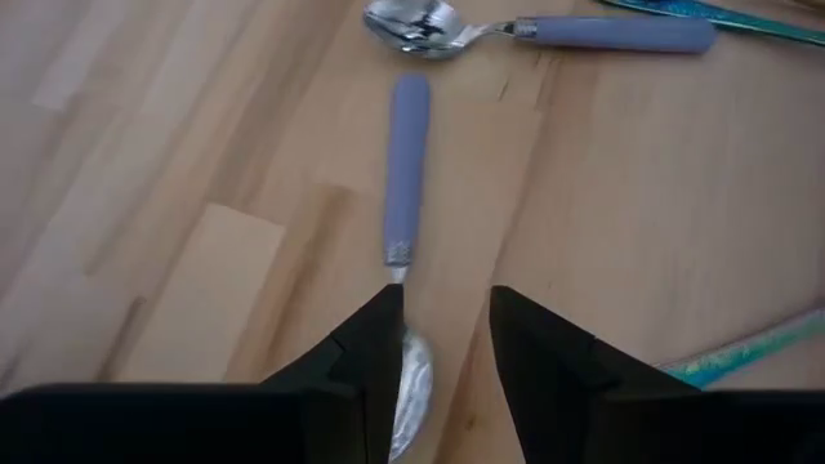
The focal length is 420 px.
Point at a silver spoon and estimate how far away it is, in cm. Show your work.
Position in the image: (419, 26)
Edges: (370, 29), (714, 29)
Span in pixels = 714 − 370 = 344 px
True span ≈ 16.6 cm
Distance from the camera = focal length × true span / span in pixels = 420 × 16.6 / 344 = 20.3 cm
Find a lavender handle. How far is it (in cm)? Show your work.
Position in the image: (410, 98)
Edges: (387, 169), (422, 172)
Span in pixels = √((422 − 387)² + (172 − 169)²) = 35 px
True span ≈ 1.6 cm
Distance from the camera = focal length × true span / span in pixels = 420 × 1.6 / 35 = 19.2 cm
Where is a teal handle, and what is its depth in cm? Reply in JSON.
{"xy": [731, 19], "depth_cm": 20.2}
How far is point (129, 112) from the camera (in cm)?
21.0
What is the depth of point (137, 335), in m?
0.180
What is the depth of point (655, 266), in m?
0.177
